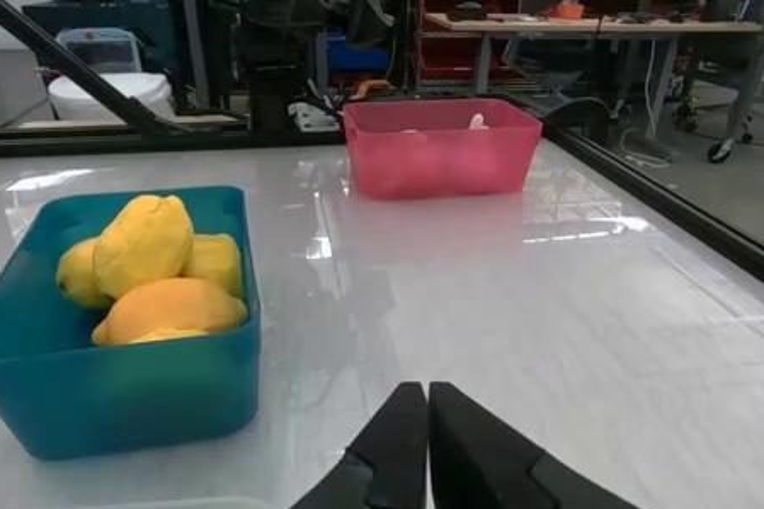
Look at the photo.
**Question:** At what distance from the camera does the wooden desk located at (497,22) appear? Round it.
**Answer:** roughly 318 cm

